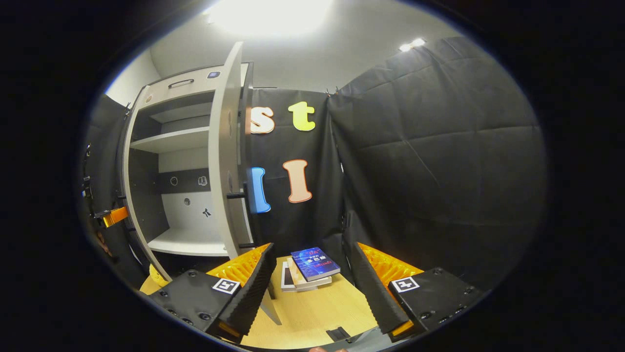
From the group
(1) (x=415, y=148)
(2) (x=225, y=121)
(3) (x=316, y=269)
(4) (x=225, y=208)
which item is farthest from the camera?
(3) (x=316, y=269)

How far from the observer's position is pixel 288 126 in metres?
1.027

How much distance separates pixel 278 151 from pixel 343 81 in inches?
38.64

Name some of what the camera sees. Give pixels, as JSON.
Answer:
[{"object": "light wooden desk", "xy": [317, 308]}]

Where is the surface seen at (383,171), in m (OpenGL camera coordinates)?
(0.347, 0.043, -0.728)

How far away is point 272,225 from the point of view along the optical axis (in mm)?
975

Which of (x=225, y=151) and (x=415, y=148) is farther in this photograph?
(x=415, y=148)

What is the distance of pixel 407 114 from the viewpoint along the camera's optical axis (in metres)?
0.537

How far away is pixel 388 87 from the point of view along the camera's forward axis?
594 mm

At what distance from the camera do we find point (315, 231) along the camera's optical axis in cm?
110.7

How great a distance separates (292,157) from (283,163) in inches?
2.91

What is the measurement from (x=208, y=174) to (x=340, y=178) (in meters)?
0.846

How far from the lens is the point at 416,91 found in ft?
1.499

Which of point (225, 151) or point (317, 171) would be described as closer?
point (225, 151)

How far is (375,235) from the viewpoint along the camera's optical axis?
84.3 cm

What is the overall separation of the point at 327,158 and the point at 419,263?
0.967 meters

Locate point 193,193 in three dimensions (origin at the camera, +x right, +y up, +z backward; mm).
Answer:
(-587, -79, -602)

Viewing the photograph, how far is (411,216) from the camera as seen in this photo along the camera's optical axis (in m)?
0.598
